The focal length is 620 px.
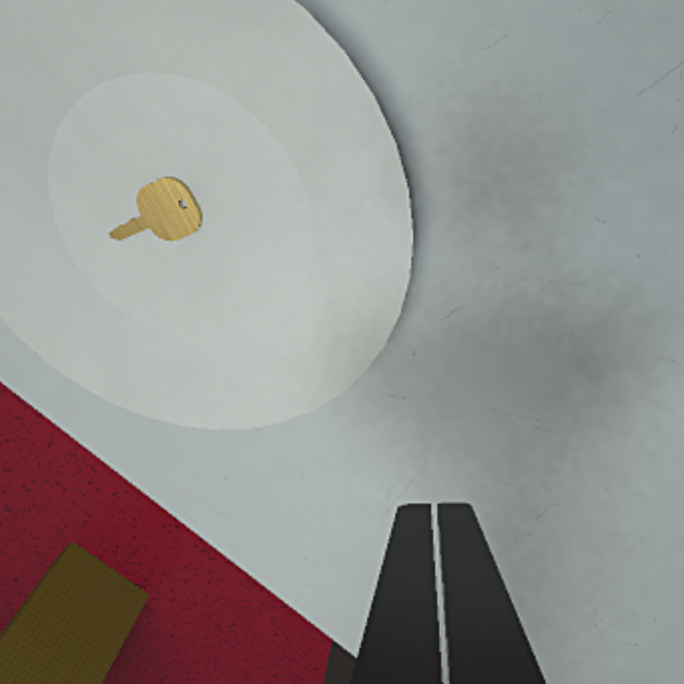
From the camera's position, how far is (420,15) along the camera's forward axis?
0.783 ft

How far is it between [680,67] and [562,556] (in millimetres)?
259

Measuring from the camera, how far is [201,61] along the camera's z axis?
0.835ft

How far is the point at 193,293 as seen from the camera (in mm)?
306

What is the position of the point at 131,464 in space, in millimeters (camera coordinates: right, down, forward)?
(-122, 73, 371)

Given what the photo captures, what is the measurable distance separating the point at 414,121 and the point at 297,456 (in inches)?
7.28

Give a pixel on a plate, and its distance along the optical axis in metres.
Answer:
[133, 105], 0.271 metres

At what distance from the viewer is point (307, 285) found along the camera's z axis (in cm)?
29.2

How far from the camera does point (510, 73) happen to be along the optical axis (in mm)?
241

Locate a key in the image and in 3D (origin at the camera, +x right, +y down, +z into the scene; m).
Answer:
[163,211], at (-0.076, -0.055, 0.286)

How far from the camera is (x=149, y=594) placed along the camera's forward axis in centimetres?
162.5

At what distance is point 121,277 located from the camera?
309 mm

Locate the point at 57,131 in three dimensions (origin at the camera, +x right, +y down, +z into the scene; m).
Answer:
(-0.116, -0.085, 0.282)

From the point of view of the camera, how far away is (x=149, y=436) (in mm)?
358
